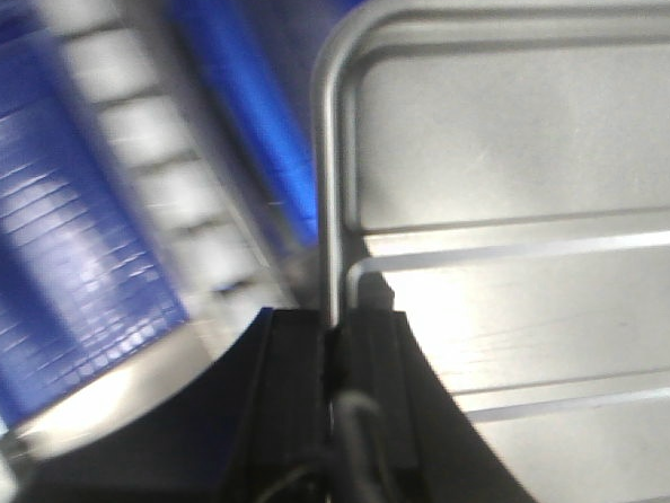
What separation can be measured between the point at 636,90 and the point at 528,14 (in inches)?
1.44

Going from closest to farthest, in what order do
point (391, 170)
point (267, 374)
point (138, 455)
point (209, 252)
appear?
point (138, 455), point (267, 374), point (391, 170), point (209, 252)

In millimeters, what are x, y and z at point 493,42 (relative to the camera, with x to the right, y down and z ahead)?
(34, -44, 118)

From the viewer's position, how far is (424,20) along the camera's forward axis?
10.8 centimetres

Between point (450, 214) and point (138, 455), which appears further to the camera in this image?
point (450, 214)

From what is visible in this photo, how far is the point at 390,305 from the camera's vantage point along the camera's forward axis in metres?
0.128

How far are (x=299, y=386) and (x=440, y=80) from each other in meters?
0.072

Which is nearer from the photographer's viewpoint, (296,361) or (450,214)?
(296,361)

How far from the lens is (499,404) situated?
16.0cm

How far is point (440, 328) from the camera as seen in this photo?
146 millimetres

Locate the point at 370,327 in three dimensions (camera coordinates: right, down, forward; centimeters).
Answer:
(0.7, 1.4, 10.6)

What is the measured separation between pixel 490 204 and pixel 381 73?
42 millimetres

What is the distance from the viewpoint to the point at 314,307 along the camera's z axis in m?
0.117

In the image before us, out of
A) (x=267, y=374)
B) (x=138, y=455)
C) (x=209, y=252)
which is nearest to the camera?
(x=138, y=455)

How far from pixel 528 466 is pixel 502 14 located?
12.5cm

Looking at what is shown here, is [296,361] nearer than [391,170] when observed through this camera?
Yes

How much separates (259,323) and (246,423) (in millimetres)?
34

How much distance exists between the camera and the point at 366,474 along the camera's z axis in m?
0.074

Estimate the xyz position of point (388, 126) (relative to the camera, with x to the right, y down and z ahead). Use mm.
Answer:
(12, -28, 123)

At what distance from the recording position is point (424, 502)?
0.069 metres

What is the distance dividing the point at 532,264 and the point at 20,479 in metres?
0.428

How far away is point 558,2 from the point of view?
0.112 m

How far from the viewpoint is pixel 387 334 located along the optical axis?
0.344ft
